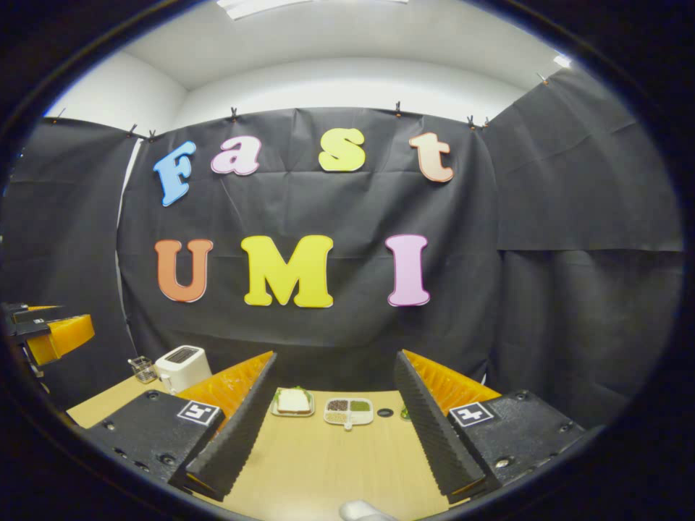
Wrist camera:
**Question:** Along the viewing direction, how far away is point (441, 360) (cm)?
**Answer:** 88.7

**Question:** Along the viewing direction, how far away is point (155, 256) (cm)?
**Answer:** 79.0

**Question:** Along the viewing direction, how far away is point (460, 260) (cm)?
**Answer:** 90.8

**Question:** Along the viewing direction, how far away is point (324, 422) (cm)?
**Answer:** 56.7

**Question:** Along the viewing direction, how far away is point (356, 286) (cm)?
**Answer:** 90.0

**Question:** Along the viewing direction, how far away is point (271, 140) (cm)?
**Answer:** 91.4

**Question:** distance from camera to point (215, 328) (cm)?
**Answer:** 83.6

**Question:** How far is it from point (356, 286) over to point (215, 328) (cm)?
**Answer:** 63.2

